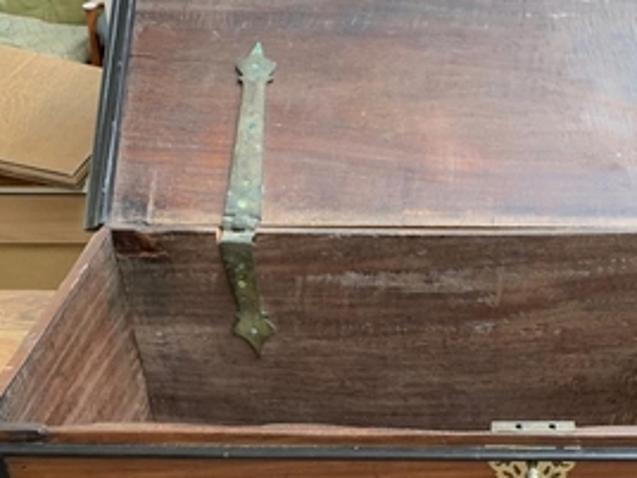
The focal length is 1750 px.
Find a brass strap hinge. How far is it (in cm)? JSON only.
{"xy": [248, 203], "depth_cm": 230.6}
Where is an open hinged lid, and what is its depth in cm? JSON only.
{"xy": [533, 74], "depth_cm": 238.0}
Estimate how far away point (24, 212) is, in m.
2.90
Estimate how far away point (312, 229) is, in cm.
231.4
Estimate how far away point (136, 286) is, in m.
2.36
